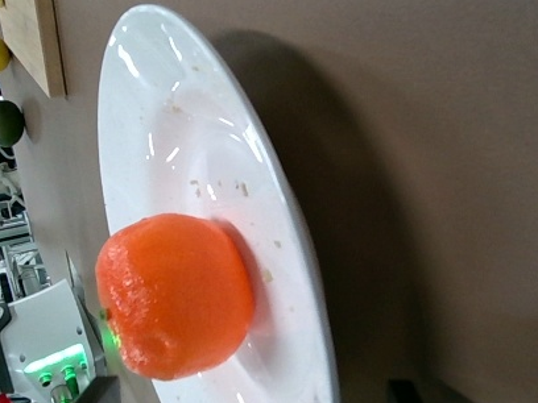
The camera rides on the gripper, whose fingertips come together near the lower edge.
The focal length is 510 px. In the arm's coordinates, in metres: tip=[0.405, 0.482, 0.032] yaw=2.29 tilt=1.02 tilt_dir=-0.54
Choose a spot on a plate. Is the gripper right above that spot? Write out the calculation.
Plate: at (186, 148)
Going straight down, the gripper lands at: (335, 359)
Error right in the image ≈ -0.099 m
Error up in the image ≈ 0.057 m
Image right, in the arm's axes = (cos(yaw), sin(yaw)) = (cos(2.29), sin(2.29)) = (-0.659, 0.752)
Image up, in the arm's axes = (-sin(yaw), cos(yaw)) = (-0.752, -0.659)
Move = error right × image right + error up × image up = -0.099 × (-0.659, 0.752) + 0.057 × (-0.752, -0.659) = (0.022, -0.112) m
Target = tip + move = (0.405, 0.482) + (0.022, -0.112) = (0.427, 0.370) m
Length of the move = √(0.022² + (-0.112)²) = 0.114 m
Lined up (within 0.02 m)? 0.114 ≥ 0.02, so no
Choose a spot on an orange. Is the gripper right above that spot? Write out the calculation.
Orange: at (174, 287)
Going straight down, the gripper lands at: (335, 359)
Error right in the image ≈ -0.049 m
Error up in the image ≈ 0.018 m
Image right, in the arm's axes = (cos(yaw), sin(yaw)) = (cos(2.29), sin(2.29)) = (-0.659, 0.752)
Image up, in the arm's axes = (-sin(yaw), cos(yaw)) = (-0.752, -0.659)
Move = error right × image right + error up × image up = -0.049 × (-0.659, 0.752) + 0.018 × (-0.752, -0.659) = (0.019, -0.049) m
Target = tip + move = (0.405, 0.482) + (0.019, -0.049) = (0.424, 0.433) m
Length of the move = √(0.019² + (-0.049)²) = 0.053 m
Lined up (within 0.02 m)? 0.053 ≥ 0.02, so no
